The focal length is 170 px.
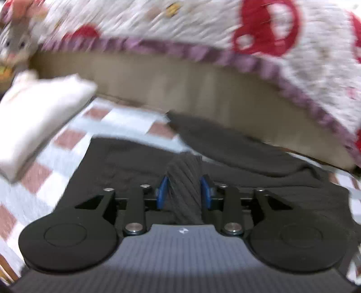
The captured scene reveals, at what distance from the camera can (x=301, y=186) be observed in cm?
30.5

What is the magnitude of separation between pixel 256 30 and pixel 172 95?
29.8 cm

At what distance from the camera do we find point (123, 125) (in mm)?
407

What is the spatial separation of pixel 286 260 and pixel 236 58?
16.47 inches

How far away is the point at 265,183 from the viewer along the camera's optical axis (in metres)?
0.303

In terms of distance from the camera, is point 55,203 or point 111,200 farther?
point 55,203

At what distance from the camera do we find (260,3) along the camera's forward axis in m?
0.283

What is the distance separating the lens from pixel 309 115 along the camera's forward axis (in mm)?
407

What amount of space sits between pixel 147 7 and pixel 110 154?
0.389m

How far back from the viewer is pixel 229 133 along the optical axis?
426 millimetres

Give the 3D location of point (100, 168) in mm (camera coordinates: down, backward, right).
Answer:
(57, -278, -152)

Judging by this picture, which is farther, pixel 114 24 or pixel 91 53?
pixel 91 53

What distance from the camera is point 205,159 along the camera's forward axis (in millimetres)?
363

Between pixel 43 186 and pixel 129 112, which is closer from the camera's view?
pixel 43 186

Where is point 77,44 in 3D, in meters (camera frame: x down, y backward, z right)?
(-0.316, -0.420, -0.354)

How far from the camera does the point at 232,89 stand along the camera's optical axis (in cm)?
43.0

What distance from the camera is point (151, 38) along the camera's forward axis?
1.262ft

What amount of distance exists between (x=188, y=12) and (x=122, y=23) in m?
0.188

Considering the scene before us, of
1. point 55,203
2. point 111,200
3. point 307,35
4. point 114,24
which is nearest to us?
point 111,200

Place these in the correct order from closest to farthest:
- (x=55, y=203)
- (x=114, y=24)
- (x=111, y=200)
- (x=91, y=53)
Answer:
(x=111, y=200) → (x=55, y=203) → (x=114, y=24) → (x=91, y=53)

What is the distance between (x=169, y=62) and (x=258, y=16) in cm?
27.0

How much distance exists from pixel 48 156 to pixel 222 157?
0.380m

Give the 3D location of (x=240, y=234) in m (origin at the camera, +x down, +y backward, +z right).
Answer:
(0.038, -0.055, 0.023)
